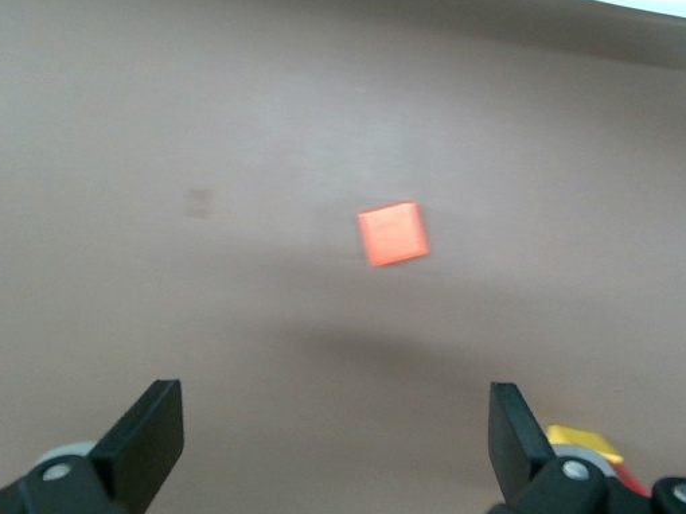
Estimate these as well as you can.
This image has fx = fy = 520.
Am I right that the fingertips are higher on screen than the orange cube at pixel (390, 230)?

No.

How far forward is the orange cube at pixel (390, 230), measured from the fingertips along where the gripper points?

Around 303 millimetres.

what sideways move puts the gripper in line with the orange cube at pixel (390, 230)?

Right 28 millimetres.

